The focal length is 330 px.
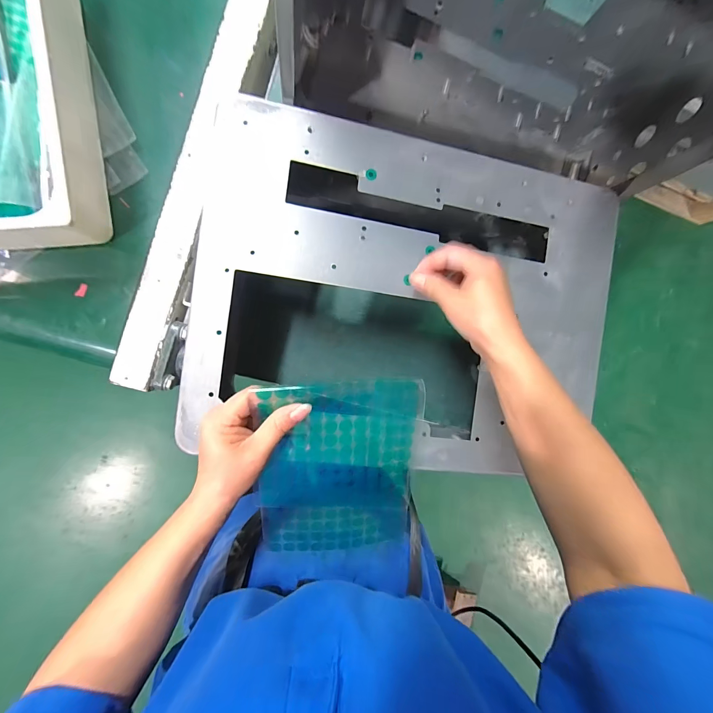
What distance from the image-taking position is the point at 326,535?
1.005ft

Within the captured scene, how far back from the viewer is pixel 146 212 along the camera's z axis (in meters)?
0.417

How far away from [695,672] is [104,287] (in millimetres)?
607

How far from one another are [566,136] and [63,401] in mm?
1693

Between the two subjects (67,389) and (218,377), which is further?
(67,389)

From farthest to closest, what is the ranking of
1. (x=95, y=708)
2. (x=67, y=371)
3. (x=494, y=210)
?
(x=67, y=371) → (x=494, y=210) → (x=95, y=708)

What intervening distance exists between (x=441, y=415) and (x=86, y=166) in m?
0.544

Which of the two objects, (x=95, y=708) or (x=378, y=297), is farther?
(x=378, y=297)

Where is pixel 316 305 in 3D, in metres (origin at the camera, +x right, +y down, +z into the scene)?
(-0.055, -0.071, 0.455)

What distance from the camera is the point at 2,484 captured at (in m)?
1.219

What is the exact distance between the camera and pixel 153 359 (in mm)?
416

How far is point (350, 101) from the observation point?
0.461 metres

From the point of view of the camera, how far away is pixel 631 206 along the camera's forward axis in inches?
55.72

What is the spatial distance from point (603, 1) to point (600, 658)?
0.565 meters

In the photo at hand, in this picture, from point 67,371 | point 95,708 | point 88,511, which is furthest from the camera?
point 67,371

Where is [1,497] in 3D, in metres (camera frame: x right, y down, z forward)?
(-1.345, 0.536, 1.241)

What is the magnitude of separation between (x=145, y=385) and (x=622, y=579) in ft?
1.658

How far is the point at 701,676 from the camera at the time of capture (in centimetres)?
17.1

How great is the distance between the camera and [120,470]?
3.809 feet

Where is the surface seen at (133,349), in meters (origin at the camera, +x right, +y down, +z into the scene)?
(-0.282, -0.009, 0.415)

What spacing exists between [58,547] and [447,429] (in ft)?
5.377

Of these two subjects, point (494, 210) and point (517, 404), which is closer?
point (517, 404)

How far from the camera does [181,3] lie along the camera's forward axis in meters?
0.419
